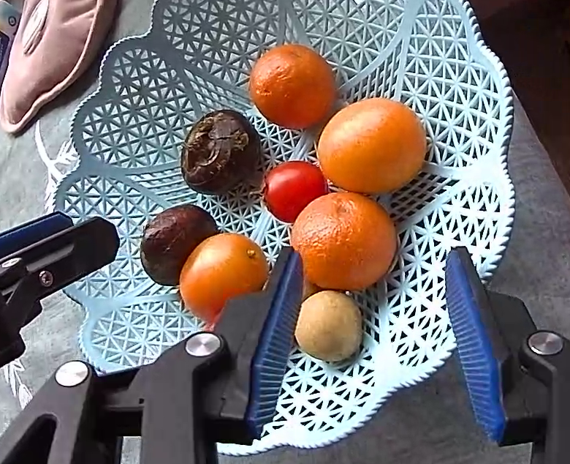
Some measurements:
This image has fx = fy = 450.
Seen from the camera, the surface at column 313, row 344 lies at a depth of 15.9 cm.
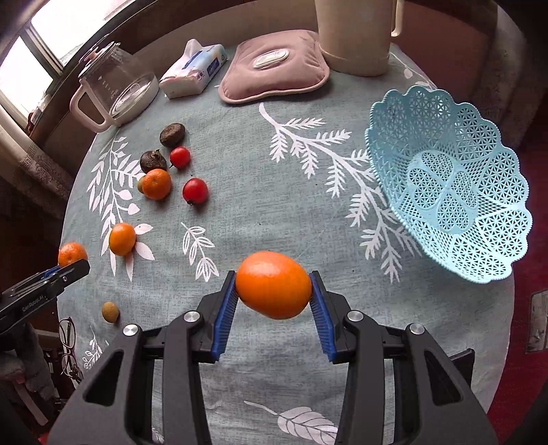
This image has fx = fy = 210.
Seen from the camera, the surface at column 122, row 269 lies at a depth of 23.3 cm.
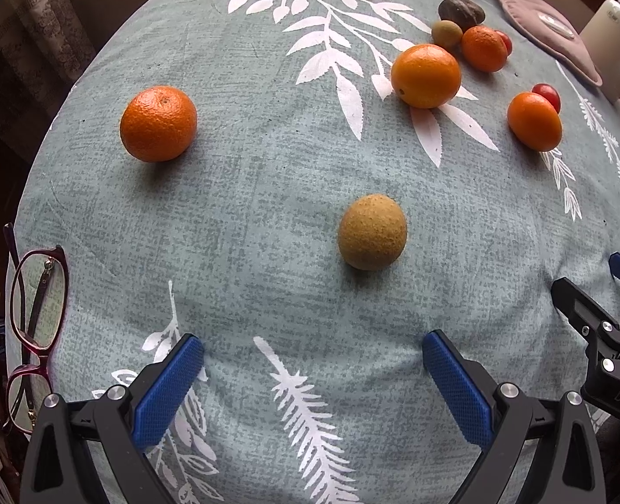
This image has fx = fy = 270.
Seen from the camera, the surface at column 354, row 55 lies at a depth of 12.3 cm.
